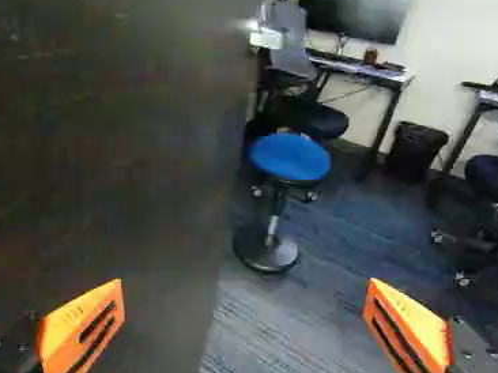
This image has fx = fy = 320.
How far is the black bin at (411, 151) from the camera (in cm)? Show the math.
Actual span ~ 32.7 cm
Endpoints: (392, 145), (433, 160)
Apparent span = sqrt((433 - 392)**2 + (160 - 145)**2) = 44 px
Distance from the camera = focal length * actual span / apparent span = 320 * 32.7 / 44 = 237.8 cm
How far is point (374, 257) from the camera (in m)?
1.71
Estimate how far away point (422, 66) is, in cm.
246.2
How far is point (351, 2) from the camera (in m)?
2.42
